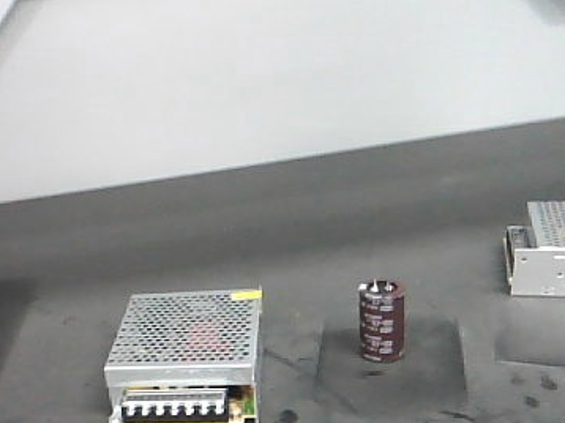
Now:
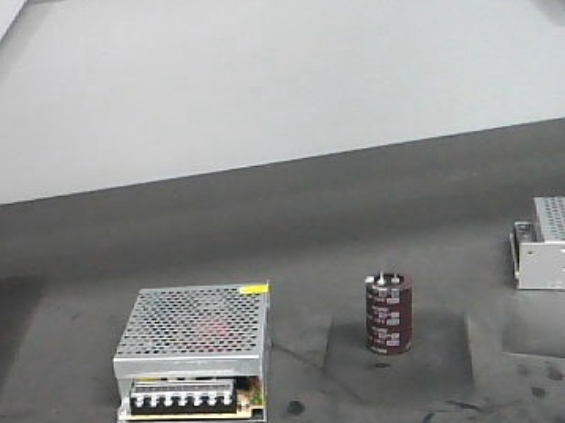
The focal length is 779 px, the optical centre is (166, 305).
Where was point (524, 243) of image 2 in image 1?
[518, 249]
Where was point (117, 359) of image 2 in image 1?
[108, 367]
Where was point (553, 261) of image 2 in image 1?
[546, 267]
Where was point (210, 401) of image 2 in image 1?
[202, 410]
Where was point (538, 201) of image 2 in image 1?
[532, 205]
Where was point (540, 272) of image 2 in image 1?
[534, 278]
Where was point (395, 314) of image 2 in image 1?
[388, 322]
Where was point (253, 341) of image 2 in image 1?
[245, 350]
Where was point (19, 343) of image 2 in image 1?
[10, 348]
